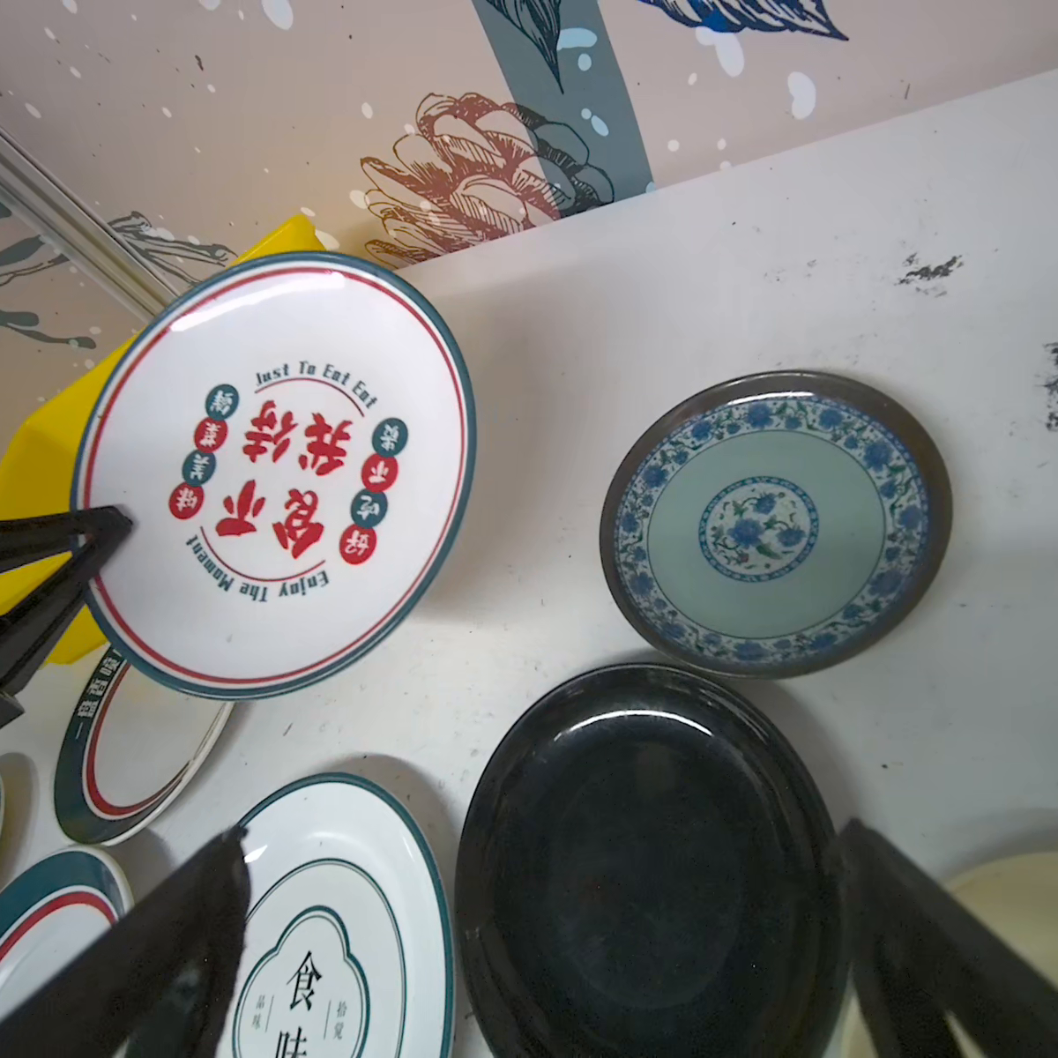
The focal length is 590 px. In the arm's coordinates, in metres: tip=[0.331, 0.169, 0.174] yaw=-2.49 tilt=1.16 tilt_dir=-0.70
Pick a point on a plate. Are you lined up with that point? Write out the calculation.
Plate: at (291, 466)
Going straight down, the gripper lands at: (748, 938)
Error right in the picture ~ -0.152 m
Error up in the picture ~ 0.167 m
Picture right, in the arm's axes = (cos(yaw), sin(yaw)) = (cos(-2.49), sin(-2.49)) = (-0.795, -0.606)
Picture up, in the arm's axes = (-sin(yaw), cos(yaw)) = (0.606, -0.795)
Move = error right * picture right + error up * picture up = -0.152 * (-0.795, -0.606) + 0.167 * (0.606, -0.795) = (0.222, -0.041) m
Goal = tip + move = (0.331, 0.169) + (0.222, -0.041) = (0.553, 0.128) m
Distance to move = sqrt(0.222**2 + (-0.041)**2) = 0.226 m
Lined up (within 0.02 m)? 0.226 >= 0.02, so no
